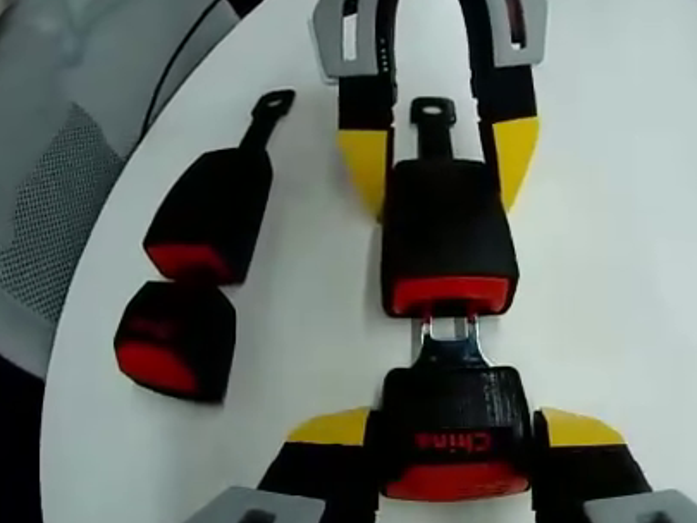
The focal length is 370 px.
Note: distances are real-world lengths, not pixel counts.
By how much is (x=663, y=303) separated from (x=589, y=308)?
0.048 meters

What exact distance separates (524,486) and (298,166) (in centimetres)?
19.8

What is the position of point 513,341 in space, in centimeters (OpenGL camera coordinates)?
(6.8, -3.4, -13.9)

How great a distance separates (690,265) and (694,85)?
0.863 ft

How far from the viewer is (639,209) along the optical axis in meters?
0.166

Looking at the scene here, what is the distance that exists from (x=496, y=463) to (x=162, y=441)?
0.140 meters

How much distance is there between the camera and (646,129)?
0.199 metres

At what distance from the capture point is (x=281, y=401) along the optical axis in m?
0.142

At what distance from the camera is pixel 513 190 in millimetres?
149

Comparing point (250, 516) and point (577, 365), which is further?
point (577, 365)

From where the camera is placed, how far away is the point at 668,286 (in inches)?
5.42

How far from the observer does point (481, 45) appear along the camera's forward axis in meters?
0.122

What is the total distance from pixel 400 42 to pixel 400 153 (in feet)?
0.544

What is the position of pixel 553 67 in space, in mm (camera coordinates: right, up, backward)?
(163, 168, -242)

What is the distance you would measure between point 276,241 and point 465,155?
0.382ft

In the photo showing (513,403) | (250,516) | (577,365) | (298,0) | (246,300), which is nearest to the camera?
(250,516)

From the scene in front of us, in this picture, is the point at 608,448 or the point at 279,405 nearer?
the point at 608,448

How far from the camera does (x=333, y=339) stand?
0.503 feet

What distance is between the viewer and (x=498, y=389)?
10.9cm

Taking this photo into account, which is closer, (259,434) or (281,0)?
(259,434)

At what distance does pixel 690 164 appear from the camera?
0.583ft

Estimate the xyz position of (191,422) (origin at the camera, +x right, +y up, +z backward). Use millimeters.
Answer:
(-73, -69, -141)

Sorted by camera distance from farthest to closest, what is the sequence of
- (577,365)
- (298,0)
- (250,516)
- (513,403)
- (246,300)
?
(298,0) → (246,300) → (577,365) → (513,403) → (250,516)
